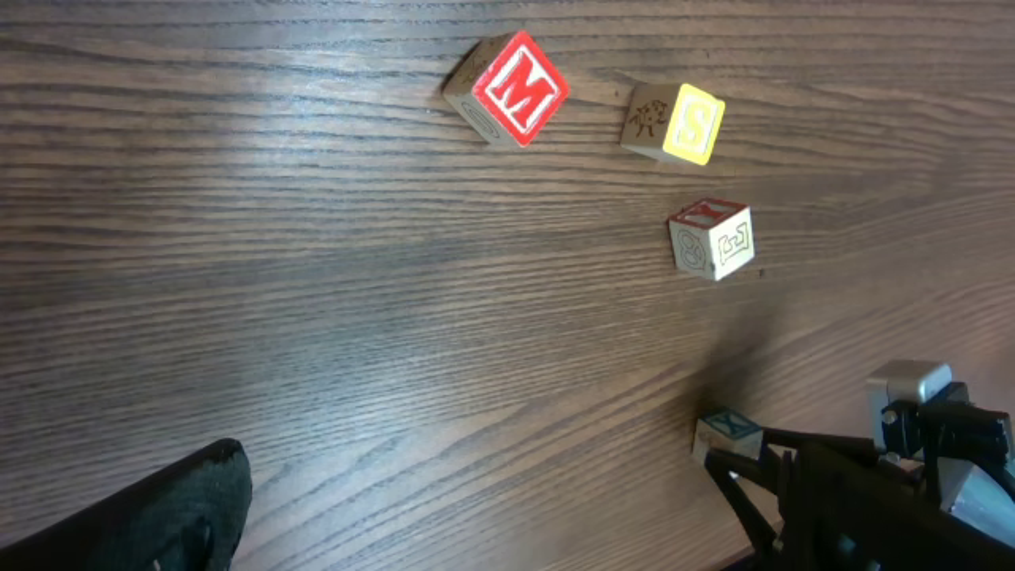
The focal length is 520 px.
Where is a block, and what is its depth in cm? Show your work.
Location: (674, 113)
Edges: (630, 110), (717, 134)
Apparent span = √((717 - 630)² + (134 - 110)²) = 90 px
Actual span ≈ 4.1 cm
Depth = focal length · actual span / apparent span = 520 · 4.1 / 90 = 23.7 cm
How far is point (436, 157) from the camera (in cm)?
21.1
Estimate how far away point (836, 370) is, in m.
0.41
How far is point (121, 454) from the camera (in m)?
0.19
